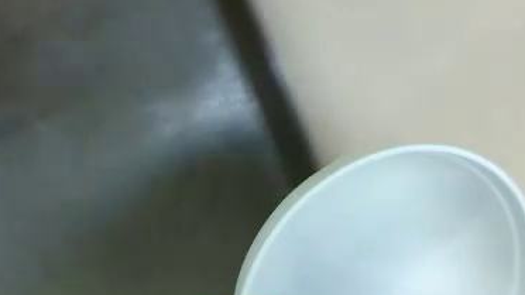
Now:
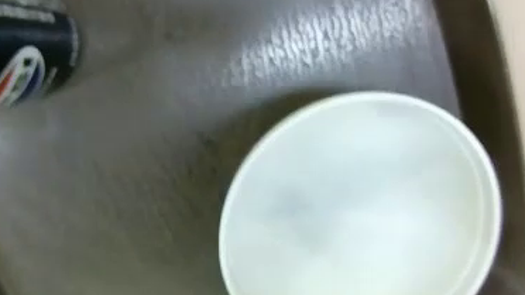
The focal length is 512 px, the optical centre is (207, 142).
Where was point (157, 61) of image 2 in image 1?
[37, 129]
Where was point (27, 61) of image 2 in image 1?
out of view
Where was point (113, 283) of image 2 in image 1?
out of view
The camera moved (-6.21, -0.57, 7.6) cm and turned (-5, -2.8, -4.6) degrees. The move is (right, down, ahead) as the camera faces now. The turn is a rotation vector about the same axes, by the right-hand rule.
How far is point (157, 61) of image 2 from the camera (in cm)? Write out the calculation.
Same point in image 1: (37, 129)
Lens distortion: too large to triangulate
Depth ≈ 21.6 cm
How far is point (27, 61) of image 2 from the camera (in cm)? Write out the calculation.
Same point in image 1: out of view, so can't triangulate
Depth ≈ 16.8 cm
